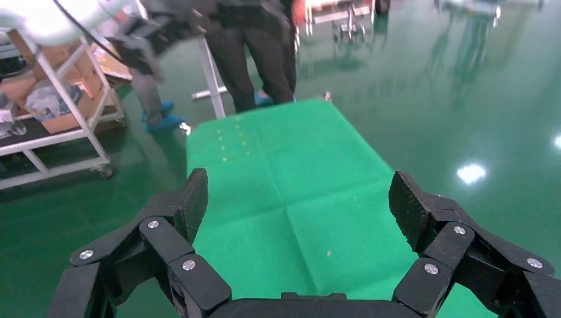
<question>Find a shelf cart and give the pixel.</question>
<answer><60, 112></answer>
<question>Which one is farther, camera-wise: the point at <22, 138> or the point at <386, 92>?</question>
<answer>Looks like the point at <386, 92>.</answer>
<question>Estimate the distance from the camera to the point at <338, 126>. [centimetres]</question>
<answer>The depth is 96 cm.</answer>
